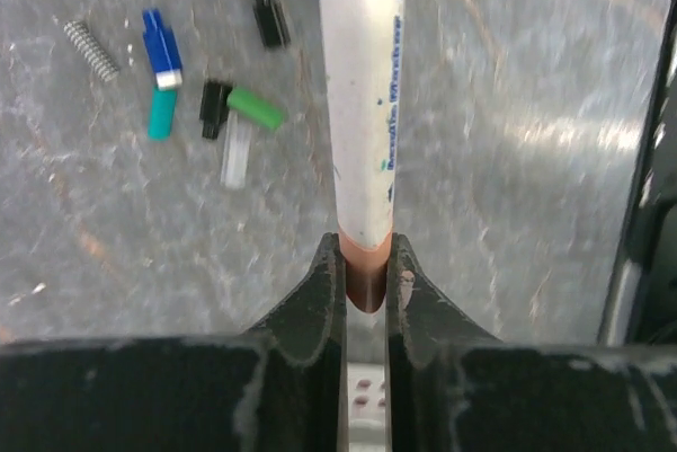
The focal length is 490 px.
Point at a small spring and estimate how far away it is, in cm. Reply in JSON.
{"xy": [90, 50], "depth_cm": 27.2}
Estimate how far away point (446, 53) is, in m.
0.263
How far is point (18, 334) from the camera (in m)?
0.348
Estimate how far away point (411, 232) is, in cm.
29.7
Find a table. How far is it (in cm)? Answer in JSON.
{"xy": [533, 138], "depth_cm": 27.3}
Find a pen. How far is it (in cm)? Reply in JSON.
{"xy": [363, 69], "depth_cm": 7.9}
